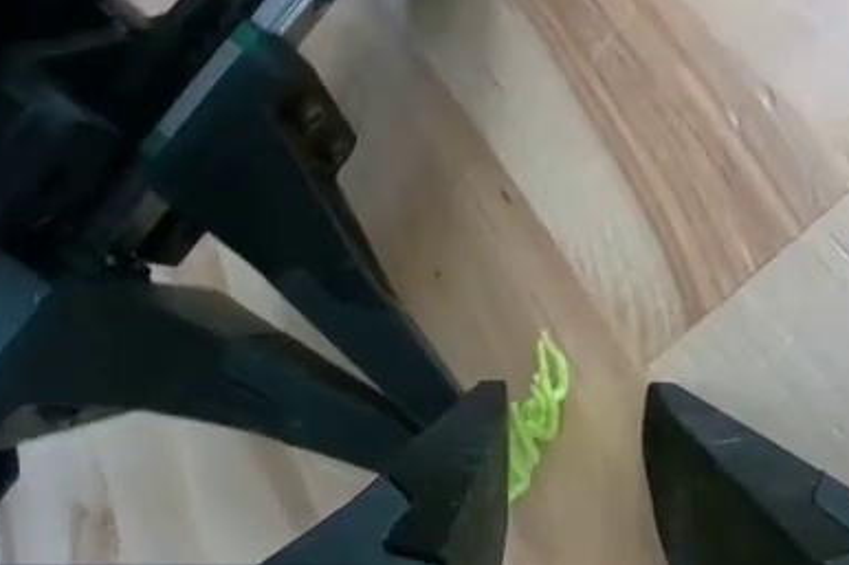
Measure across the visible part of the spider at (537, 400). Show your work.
Real span ≈ 3.0 cm
Edges: (516, 503), (551, 337)
Span in pixels = √((551 - 516)² + (503 - 337)²) = 170 px
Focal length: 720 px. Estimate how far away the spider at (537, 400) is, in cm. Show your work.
Depth = focal length × real span / span in pixels = 720 × 3.0 / 170 = 12.7 cm
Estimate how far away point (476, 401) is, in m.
0.097
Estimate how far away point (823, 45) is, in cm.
10.3
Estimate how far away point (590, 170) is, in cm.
12.5
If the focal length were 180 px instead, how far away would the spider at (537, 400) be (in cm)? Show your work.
Depth = focal length × real span / span in pixels = 180 × 3.0 / 170 = 3.2 cm
